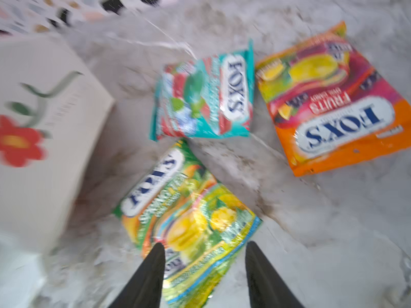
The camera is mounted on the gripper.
On the wrist cam picture, the orange packet at (336,106) is away from where the fingers aim, vertically, by 4.3 centimetres up.
Looking down the gripper's axis, the fingertips are behind the teal-red packet at (203,98) by 17.9 centimetres.
The gripper's vertical error to the teal-red packet at (203,98), expressed in its own frame, is 4.4 centimetres up.
To bring the tool in line with the green-yellow packet at (189,218), nudge it left.
Measured left/right from the fingertips, the orange packet at (336,106) sits 15.1 centimetres right.
